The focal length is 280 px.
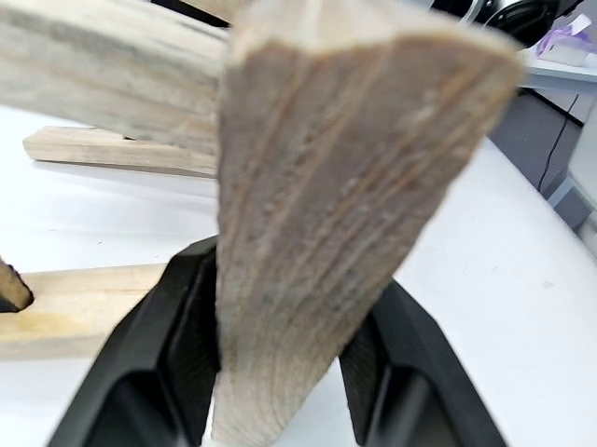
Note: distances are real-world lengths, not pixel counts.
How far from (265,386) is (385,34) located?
7.6 centimetres

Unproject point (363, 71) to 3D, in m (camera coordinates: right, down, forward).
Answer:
(0.008, -0.021, 0.035)

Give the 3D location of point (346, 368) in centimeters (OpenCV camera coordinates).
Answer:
(1.2, 3.2, 6.9)

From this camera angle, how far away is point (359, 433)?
6.5 centimetres

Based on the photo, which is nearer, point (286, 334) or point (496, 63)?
point (496, 63)

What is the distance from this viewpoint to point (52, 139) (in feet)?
0.771

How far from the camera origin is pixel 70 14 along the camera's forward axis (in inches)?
1.94

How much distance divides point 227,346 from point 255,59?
0.056 m

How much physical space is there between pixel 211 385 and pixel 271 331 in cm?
2.3

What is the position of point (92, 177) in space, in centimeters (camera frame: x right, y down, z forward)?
(-17.0, -4.9, 23.3)

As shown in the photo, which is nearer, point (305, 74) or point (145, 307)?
point (305, 74)

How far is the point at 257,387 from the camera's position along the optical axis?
0.072 m

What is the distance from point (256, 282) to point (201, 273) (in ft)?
0.059

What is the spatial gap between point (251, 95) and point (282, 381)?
6.4 centimetres

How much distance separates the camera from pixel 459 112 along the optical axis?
3.8 centimetres

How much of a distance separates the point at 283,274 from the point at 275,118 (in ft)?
0.089

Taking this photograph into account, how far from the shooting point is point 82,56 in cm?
5.2

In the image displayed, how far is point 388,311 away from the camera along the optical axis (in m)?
0.061

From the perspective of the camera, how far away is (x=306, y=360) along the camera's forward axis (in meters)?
0.065

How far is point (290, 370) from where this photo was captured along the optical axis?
67 millimetres

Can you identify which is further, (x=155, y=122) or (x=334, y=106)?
(x=155, y=122)
